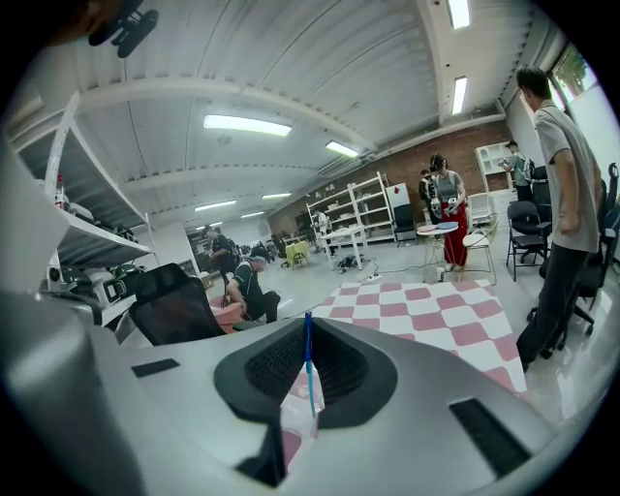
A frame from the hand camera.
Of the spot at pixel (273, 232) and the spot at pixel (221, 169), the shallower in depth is the spot at pixel (221, 169).
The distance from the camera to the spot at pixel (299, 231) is 5.69m.
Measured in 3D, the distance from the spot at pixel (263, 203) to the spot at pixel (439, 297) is 5.68m.
